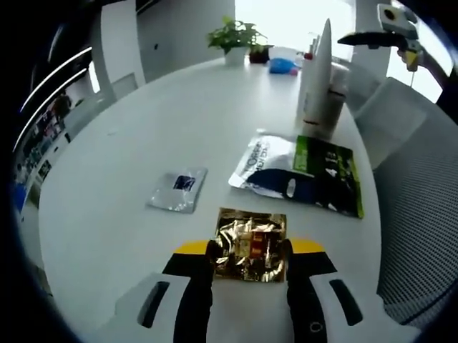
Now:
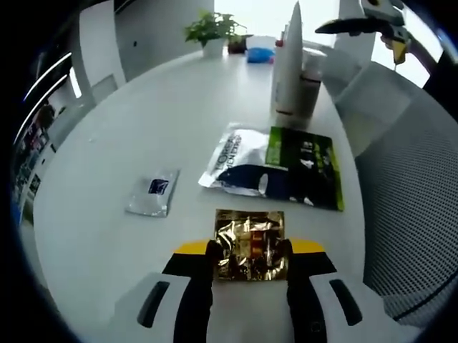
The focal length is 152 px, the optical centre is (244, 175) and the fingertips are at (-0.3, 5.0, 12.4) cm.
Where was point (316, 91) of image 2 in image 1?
[341, 104]
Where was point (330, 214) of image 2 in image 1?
[350, 220]
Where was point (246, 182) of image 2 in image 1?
[274, 185]
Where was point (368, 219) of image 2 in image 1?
[385, 228]
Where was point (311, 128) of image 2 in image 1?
[334, 139]
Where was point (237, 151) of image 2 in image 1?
[266, 155]
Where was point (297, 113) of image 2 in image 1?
[322, 124]
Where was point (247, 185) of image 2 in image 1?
[275, 188]
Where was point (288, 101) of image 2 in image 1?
[316, 111]
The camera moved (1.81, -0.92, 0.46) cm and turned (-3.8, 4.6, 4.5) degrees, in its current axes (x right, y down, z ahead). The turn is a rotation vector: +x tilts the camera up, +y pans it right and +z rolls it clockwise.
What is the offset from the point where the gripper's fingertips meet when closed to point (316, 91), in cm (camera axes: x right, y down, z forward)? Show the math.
Match in image 1: (341, 104)
Lens distortion: too large to triangulate
Estimated depth ≈ 16.0 cm
Right of the camera ≈ 9.5 cm
Down from the camera ≈ -11.1 cm
From the fingertips = (right, down, depth) - fingertips = (9.5, -11.1, 16.0) - (-0.3, 5.0, 12.4) = (9.8, -16.1, 3.6) cm
Between the fingers? no
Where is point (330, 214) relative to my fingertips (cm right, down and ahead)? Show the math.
Match in image 1: (350, 220)
Lens distortion: too large to triangulate
Estimated depth ≈ 13.3 cm
Right of the camera ≈ 8.7 cm
Down from the camera ≈ 3.9 cm
From the fingertips = (right, down, depth) - fingertips = (8.7, 3.9, 13.3) - (-0.3, 5.0, 12.4) = (9.0, -1.1, 0.9) cm
Between the fingers? no
